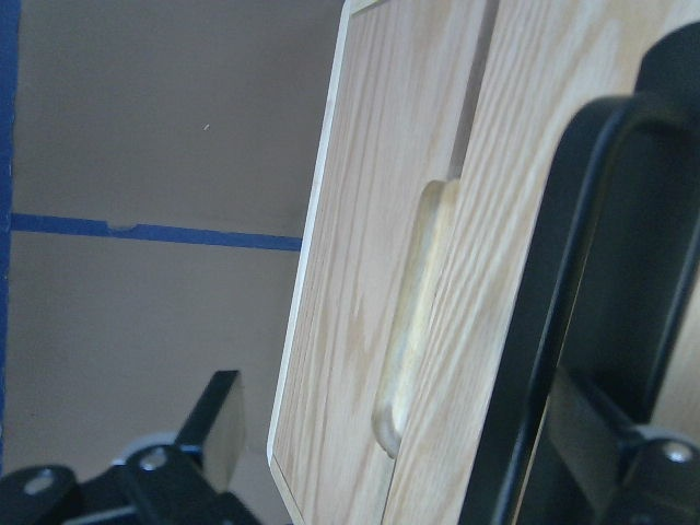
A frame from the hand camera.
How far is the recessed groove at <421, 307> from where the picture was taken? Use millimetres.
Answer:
It's 224 millimetres away.
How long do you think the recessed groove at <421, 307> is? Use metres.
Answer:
That's around 0.123 metres.
